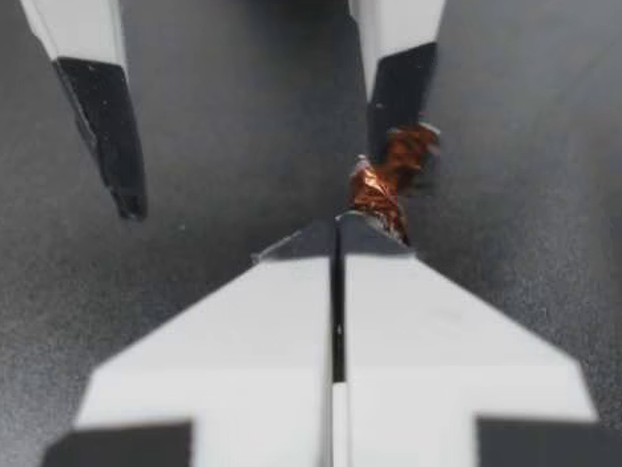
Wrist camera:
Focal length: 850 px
From this vantage point, how far off is the spot at pixel [222, 192]? [m] Return JSON.
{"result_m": 0.414}
From this vantage point, how far off is the spot at pixel [152, 137]? [m] Return JSON.
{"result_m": 0.440}
From this vantage point, how far off is the spot at pixel [103, 224]? [m] Return JSON.
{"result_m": 0.412}
From this vantage point, how far off is the spot at pixel [204, 289]? [m] Return JSON.
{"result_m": 0.383}
From this vantage point, how far off is the spot at pixel [461, 224]? [m] Return JSON.
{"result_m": 0.387}
